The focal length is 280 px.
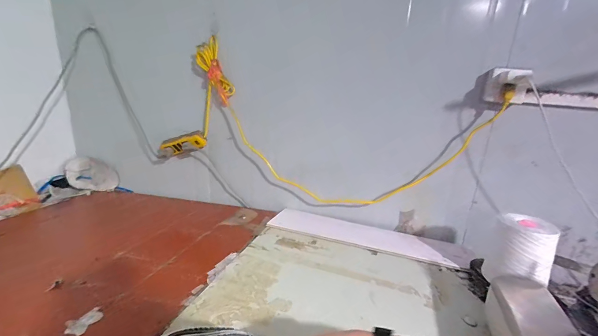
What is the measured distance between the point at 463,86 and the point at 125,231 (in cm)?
120.1

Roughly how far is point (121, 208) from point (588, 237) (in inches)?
62.33

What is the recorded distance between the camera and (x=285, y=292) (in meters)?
0.642

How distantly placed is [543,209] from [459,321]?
486 mm

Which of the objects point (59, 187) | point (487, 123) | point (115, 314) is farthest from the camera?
point (59, 187)

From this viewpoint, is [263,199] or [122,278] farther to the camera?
[263,199]

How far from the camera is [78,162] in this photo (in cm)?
127.7

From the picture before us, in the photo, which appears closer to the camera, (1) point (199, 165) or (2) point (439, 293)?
(2) point (439, 293)

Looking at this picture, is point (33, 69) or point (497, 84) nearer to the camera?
point (497, 84)

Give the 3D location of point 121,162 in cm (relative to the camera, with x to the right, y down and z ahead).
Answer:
(-80.8, -2.5, 128.1)

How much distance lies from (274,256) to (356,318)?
27.0 centimetres

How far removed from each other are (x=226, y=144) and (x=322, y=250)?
0.535m

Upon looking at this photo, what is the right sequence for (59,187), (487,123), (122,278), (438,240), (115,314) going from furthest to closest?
1. (59,187)
2. (438,240)
3. (487,123)
4. (122,278)
5. (115,314)

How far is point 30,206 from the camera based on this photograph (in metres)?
1.088

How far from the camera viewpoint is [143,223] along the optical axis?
1.072 m

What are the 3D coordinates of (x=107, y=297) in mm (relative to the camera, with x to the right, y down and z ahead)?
(-403, 274, 595)

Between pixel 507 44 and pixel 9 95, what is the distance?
1.592 meters

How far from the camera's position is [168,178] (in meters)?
1.189

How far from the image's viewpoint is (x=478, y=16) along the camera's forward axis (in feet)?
2.324

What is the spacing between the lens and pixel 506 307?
50.2 centimetres

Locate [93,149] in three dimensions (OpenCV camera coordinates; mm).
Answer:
(-934, -85, 1283)

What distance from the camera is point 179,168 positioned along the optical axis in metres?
1.165

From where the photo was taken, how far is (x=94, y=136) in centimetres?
127.0
